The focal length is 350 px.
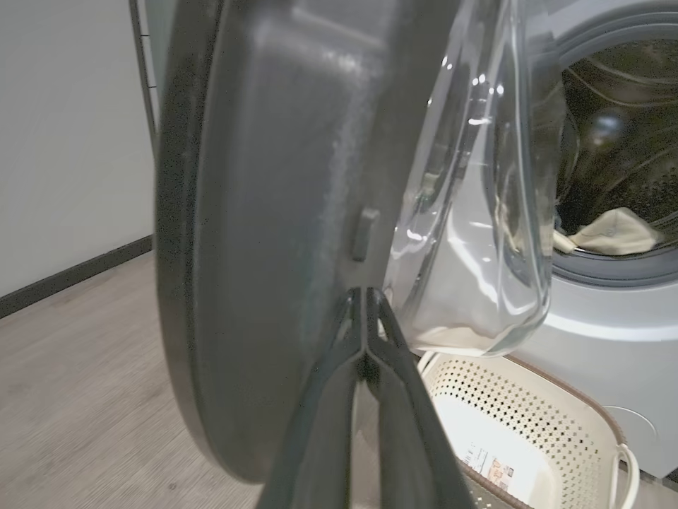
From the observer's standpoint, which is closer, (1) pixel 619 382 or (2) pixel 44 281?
(1) pixel 619 382

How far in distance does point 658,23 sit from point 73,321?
3.572 feet

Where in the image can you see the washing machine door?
(268,211)

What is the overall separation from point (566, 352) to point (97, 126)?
101.5cm

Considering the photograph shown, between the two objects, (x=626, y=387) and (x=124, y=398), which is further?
(x=124, y=398)

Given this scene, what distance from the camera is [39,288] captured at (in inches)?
31.01

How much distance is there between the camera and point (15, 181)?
0.694m

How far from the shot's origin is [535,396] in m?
0.551

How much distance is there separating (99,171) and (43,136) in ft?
0.406

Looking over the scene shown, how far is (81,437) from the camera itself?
58.3 cm

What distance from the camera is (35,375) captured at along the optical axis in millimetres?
667

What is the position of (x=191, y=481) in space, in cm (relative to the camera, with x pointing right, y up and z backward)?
(-22.4, -34.5, -53.7)

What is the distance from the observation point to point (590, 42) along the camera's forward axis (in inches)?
13.50

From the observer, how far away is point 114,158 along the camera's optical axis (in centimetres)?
82.1

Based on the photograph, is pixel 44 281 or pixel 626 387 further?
pixel 44 281

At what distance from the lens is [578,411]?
50.5 cm

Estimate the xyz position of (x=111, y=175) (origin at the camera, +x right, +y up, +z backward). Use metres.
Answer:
(-0.532, 0.184, -0.830)

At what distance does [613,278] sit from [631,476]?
9.83 inches
